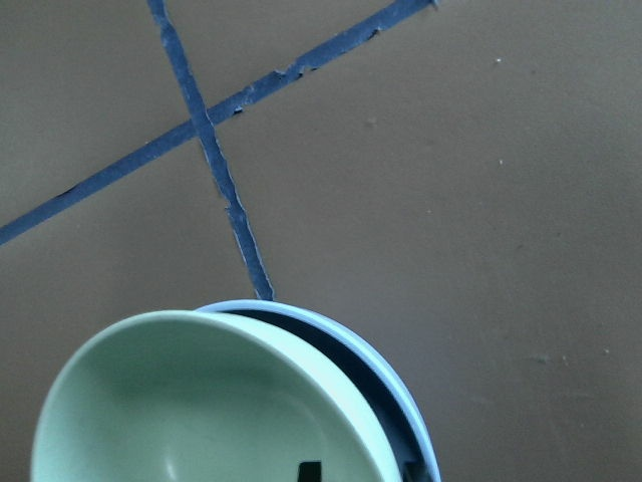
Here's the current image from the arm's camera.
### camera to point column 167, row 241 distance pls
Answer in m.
0.252 metres.

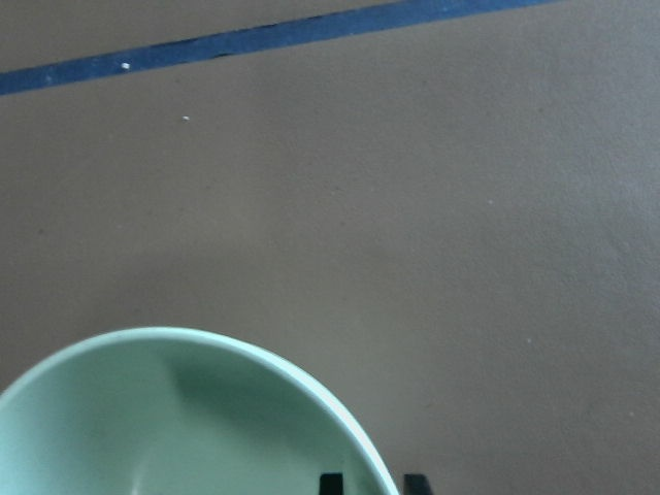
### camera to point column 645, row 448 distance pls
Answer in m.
0.157 metres.

